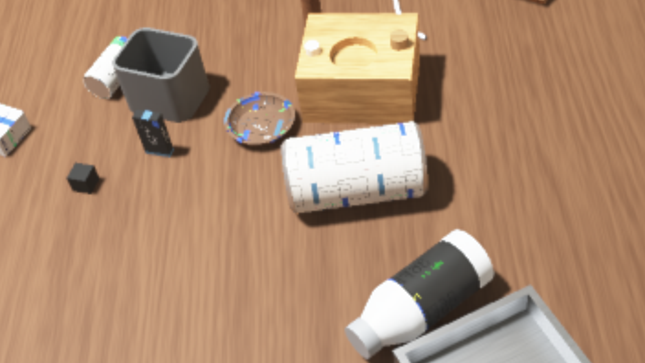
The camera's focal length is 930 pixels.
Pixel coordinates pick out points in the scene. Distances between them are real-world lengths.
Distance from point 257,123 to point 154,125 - 10.3 centimeters
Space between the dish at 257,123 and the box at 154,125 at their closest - 5.4 centimeters
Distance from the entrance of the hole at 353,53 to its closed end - 1.0 centimeters
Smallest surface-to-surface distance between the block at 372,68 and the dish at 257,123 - 0.6 centimeters
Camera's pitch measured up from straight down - 41 deg
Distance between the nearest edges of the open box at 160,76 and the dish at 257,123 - 3.9 centimeters
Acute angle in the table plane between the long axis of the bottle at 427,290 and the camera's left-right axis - 38 deg
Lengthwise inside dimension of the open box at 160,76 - 6.7 centimeters
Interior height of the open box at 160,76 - 5.7 centimeters
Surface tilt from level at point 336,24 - 0 deg
